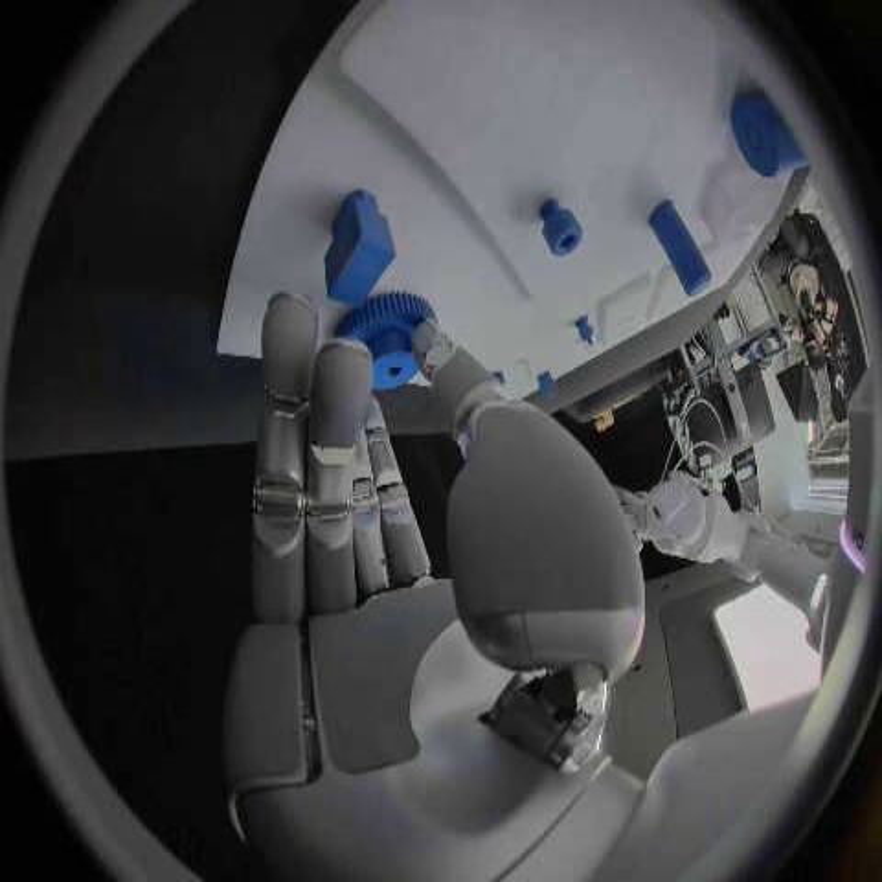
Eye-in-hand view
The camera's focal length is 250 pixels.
The actual length of the blue block located at (x=362, y=247) is close to 3.1 centimetres.
From the camera's viewpoint, the farther of the blue block located at (x=362, y=247) and the small blue gear is the small blue gear.
